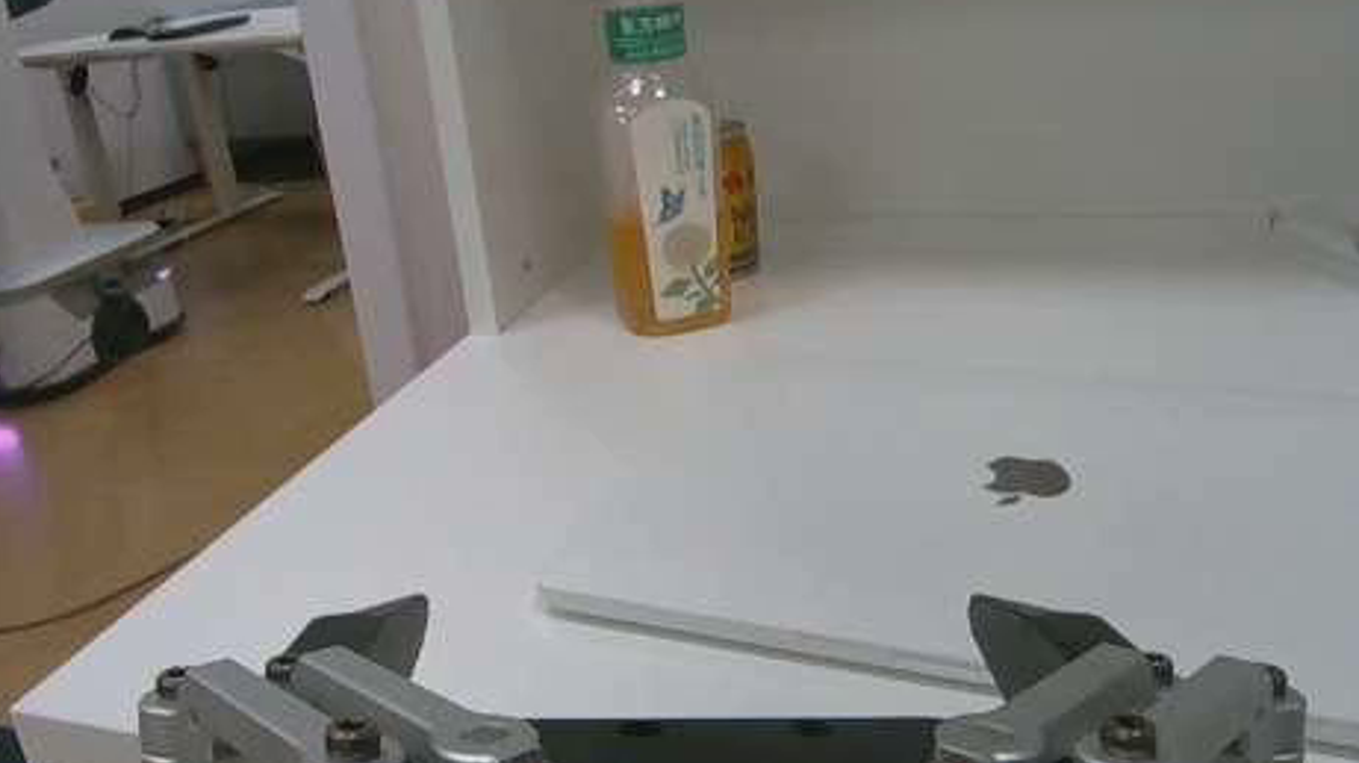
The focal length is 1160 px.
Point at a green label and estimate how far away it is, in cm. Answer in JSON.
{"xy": [641, 33], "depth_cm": 59.1}
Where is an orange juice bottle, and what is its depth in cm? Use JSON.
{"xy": [658, 122], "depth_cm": 59.4}
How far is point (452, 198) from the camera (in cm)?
64.0
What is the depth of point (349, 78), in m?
0.910
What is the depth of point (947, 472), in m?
0.439
